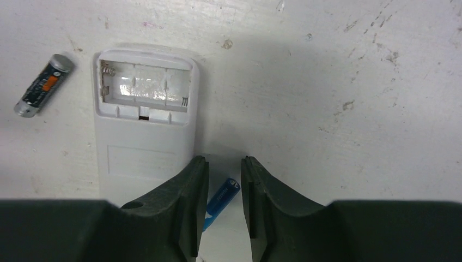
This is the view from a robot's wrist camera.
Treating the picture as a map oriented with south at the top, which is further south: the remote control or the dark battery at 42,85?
the dark battery

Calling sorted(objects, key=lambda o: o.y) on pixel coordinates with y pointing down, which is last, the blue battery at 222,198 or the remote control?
the blue battery

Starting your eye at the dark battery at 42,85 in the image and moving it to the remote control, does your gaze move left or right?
right

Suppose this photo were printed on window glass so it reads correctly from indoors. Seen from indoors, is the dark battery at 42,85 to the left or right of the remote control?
left

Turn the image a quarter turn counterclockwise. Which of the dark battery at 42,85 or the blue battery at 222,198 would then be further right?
the blue battery

